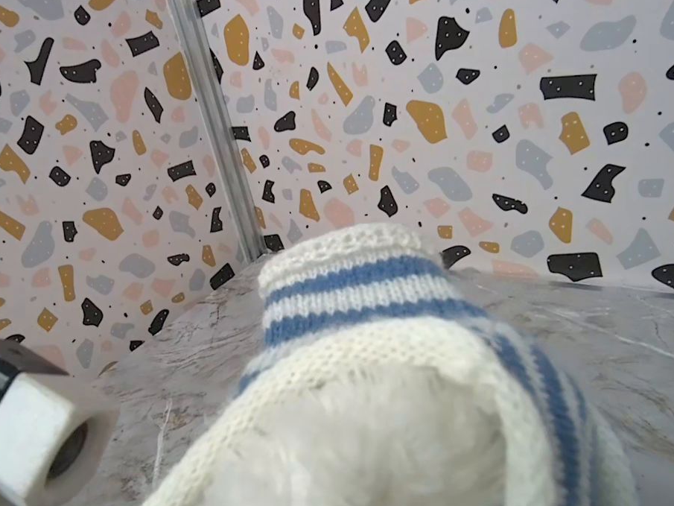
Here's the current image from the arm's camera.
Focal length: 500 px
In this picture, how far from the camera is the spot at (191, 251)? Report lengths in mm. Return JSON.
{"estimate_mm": 845}

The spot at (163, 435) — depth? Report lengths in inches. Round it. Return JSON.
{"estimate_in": 20}

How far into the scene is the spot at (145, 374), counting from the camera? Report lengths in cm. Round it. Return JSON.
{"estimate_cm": 63}

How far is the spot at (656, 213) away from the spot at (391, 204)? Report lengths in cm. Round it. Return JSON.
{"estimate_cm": 31}

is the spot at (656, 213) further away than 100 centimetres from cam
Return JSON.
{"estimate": false}

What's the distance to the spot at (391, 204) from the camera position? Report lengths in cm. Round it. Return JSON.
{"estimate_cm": 75}

